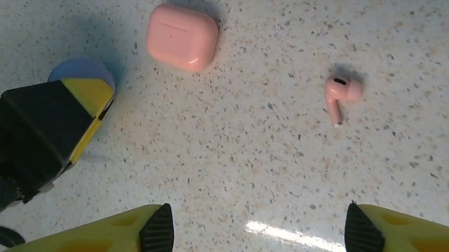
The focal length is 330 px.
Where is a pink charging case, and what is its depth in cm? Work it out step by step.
Position in the image: (182, 37)
Edges: (174, 66), (189, 9)
Apparent size = √((189 − 174)² + (66 − 9)²) = 59 px
Physical size ≈ 4.3 cm
Depth = focal length × physical size ÷ apparent size = 330 × 4.3 ÷ 59 = 24.1 cm
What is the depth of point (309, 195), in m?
0.22
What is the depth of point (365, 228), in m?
0.08
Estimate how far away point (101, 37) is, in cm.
30.5
